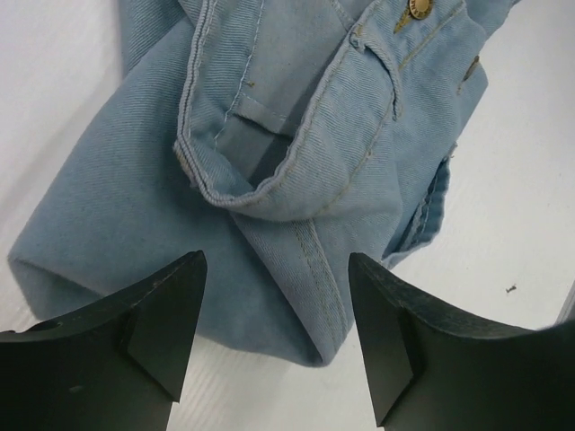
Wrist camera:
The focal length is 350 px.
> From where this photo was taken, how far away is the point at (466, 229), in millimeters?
About 272 mm.
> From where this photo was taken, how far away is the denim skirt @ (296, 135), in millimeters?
About 134 mm.
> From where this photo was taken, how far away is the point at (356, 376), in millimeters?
About 241 mm.
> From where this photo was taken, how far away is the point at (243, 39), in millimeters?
About 158 mm.
